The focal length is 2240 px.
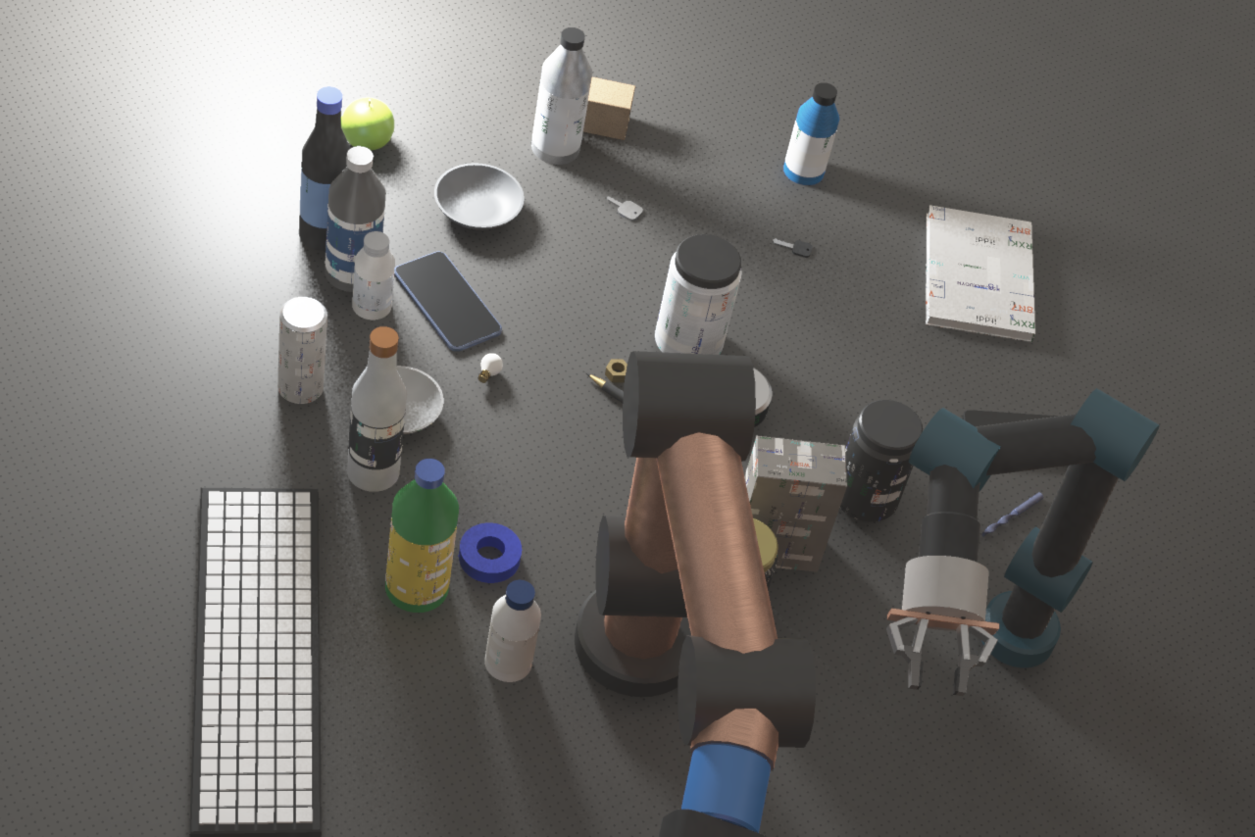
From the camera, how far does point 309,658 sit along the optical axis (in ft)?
7.768

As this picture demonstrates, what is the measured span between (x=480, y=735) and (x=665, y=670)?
0.209 metres

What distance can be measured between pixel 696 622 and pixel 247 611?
1.762 ft

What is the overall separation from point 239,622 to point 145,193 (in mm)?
664

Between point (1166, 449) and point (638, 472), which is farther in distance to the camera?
point (1166, 449)

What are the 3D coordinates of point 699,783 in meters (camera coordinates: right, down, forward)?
(0.067, 0.338, 2.072)

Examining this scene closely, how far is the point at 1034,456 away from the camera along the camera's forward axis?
2.213m

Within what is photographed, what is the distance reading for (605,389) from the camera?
267.5 cm

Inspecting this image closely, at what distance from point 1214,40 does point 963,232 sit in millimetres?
632

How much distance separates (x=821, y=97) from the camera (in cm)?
285.9

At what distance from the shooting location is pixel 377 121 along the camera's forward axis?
2844 mm

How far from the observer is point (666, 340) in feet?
8.888

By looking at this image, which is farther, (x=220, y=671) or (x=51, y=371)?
(x=51, y=371)

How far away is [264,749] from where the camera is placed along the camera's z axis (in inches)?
90.19

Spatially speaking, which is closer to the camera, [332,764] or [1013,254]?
[332,764]

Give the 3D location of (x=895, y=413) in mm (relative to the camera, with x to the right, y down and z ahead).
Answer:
(304, -6, 2539)

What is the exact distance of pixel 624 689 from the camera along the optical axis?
2401 millimetres

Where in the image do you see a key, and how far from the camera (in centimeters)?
(796, 247), 287.9 centimeters
